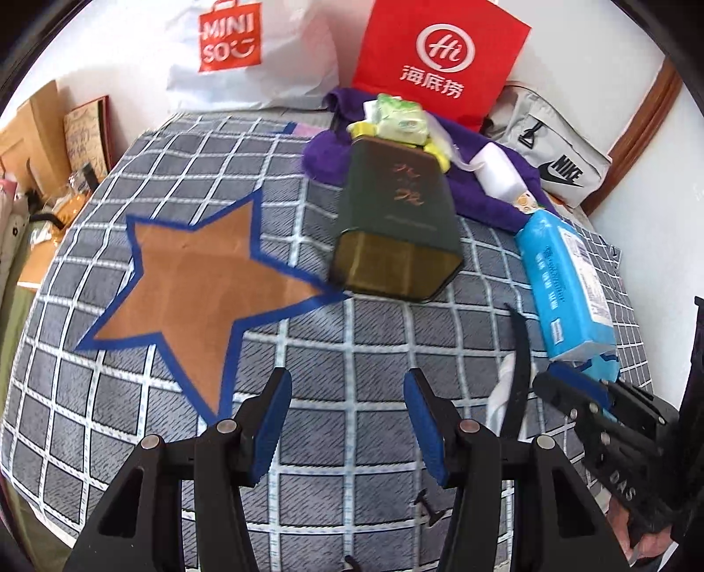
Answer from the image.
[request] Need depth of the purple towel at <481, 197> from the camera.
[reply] Around 0.238 m.
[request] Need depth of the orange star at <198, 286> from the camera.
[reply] Around 0.163 m.
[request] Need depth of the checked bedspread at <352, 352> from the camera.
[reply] Around 0.170 m.
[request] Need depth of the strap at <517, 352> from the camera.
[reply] Around 0.180 m.
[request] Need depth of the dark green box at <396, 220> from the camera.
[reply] Around 0.147 m.
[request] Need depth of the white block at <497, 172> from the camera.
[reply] Around 0.271 m.
